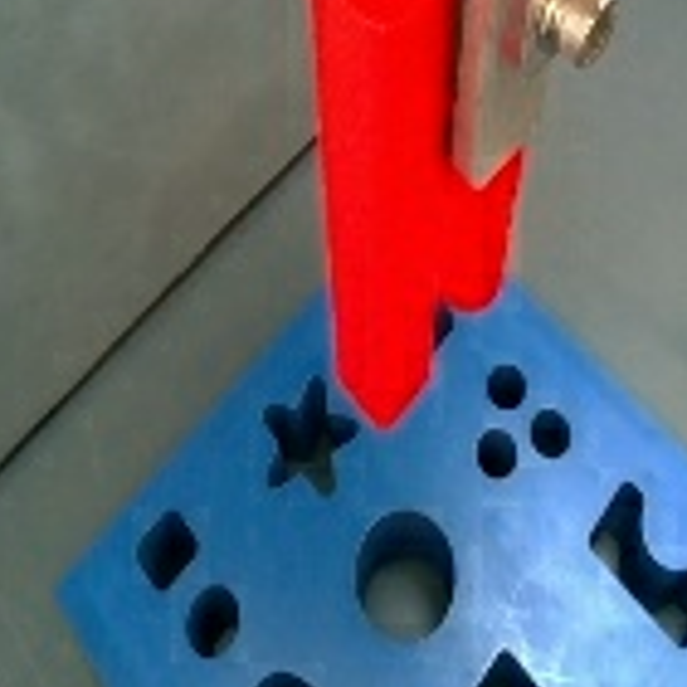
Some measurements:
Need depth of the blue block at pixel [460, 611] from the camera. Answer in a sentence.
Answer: The blue block at pixel [460, 611] lies at roughly 32.7 centimetres from the camera.
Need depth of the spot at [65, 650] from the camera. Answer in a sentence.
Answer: The spot at [65, 650] lies at roughly 38.7 centimetres from the camera.
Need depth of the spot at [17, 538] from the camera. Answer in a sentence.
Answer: The spot at [17, 538] lies at roughly 41.1 centimetres from the camera.
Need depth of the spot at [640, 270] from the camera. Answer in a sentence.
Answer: The spot at [640, 270] lies at roughly 43.7 centimetres from the camera.
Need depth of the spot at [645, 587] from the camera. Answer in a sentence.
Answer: The spot at [645, 587] lies at roughly 34.7 centimetres from the camera.
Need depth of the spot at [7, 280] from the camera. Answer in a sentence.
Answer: The spot at [7, 280] lies at roughly 40.8 centimetres from the camera.
